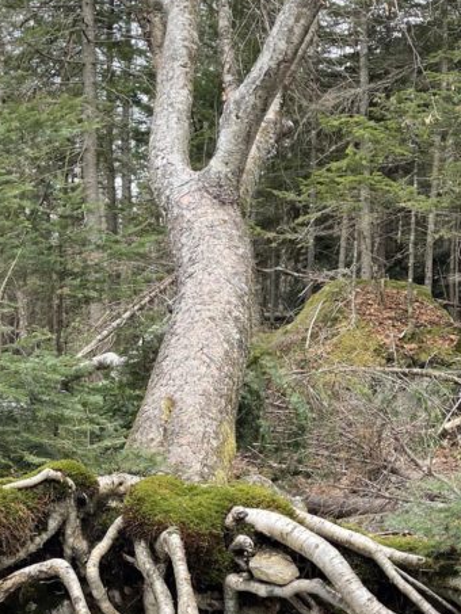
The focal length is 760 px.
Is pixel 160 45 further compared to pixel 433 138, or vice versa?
pixel 433 138

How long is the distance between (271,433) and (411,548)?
10.7ft

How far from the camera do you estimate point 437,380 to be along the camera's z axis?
9810 mm

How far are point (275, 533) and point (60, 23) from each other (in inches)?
445

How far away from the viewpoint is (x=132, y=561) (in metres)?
3.56

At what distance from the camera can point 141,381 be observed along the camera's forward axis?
6494mm

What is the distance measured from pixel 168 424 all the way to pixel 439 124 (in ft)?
36.3

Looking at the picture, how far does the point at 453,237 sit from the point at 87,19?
29.2 feet

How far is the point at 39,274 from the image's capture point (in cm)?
811

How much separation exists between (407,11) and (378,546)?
1573 cm

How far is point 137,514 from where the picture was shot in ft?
11.3

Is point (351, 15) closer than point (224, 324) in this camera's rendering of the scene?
No

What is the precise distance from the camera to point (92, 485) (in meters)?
3.59

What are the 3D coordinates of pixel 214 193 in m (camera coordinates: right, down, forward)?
(-0.15, -0.90, 6.62)

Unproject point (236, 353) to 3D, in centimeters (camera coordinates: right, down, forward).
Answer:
(4, 34, 556)

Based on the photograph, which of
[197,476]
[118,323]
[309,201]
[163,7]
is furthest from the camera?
[309,201]

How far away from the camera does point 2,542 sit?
3149 millimetres

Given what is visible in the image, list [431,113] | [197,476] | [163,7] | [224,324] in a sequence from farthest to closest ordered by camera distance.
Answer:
[431,113]
[163,7]
[224,324]
[197,476]

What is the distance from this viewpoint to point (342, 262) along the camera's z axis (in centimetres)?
1836

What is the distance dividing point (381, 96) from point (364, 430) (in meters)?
10.4

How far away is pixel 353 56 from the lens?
1940 centimetres

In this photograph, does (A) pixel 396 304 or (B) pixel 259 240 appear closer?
(A) pixel 396 304

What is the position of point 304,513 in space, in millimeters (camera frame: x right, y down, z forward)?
(346, 956, 3500)
